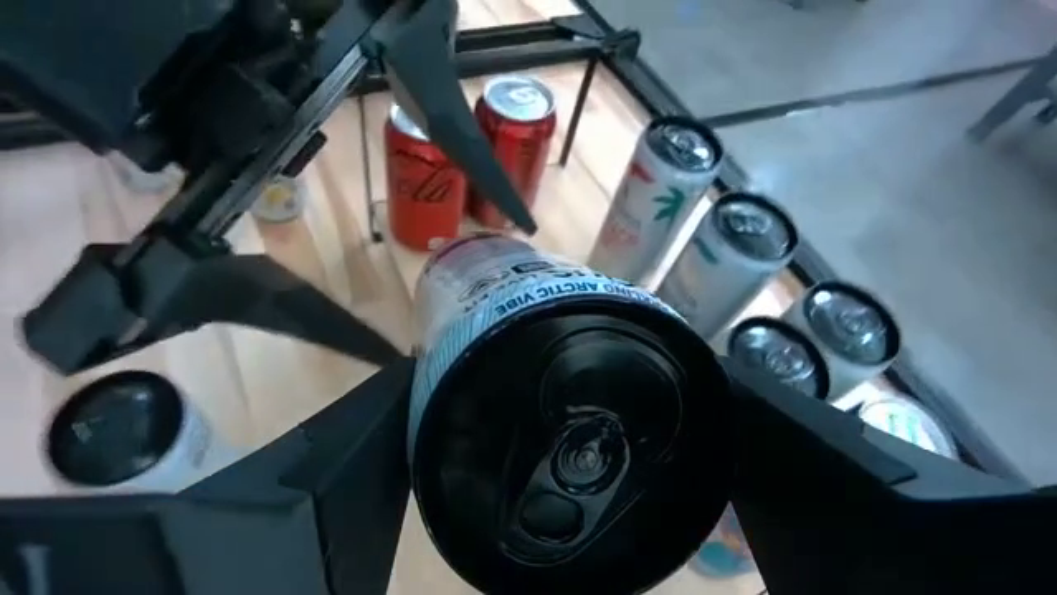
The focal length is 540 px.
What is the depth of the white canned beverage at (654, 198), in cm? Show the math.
Real span ≈ 5.1 cm
Endpoints: (619, 184), (688, 213)
Apparent span = √((688 - 619)² + (213 - 184)²) = 75 px
Depth = focal length · real span / apparent span = 540 · 5.1 / 75 = 36.7 cm
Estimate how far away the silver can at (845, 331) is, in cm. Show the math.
Real span ≈ 5.6 cm
Endpoints: (817, 284), (872, 377)
Apparent span = √((872 - 817)² + (377 - 284)²) = 108 px
Depth = focal length · real span / apparent span = 540 · 5.6 / 108 = 28.0 cm
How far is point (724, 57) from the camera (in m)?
2.523
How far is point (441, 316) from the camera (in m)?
0.103
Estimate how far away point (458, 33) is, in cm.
71.2
